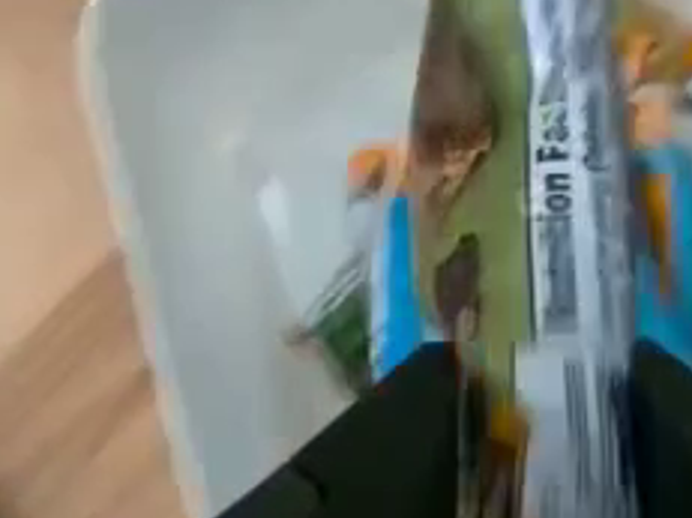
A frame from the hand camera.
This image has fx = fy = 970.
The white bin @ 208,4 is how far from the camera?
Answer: Roughly 20.5 centimeters from the viewpoint.
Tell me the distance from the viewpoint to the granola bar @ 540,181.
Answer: Its depth is about 9.2 centimeters.
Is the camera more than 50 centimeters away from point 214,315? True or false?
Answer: false
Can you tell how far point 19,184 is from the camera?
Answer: Maybe 27.6 centimeters.
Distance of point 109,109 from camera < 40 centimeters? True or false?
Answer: true
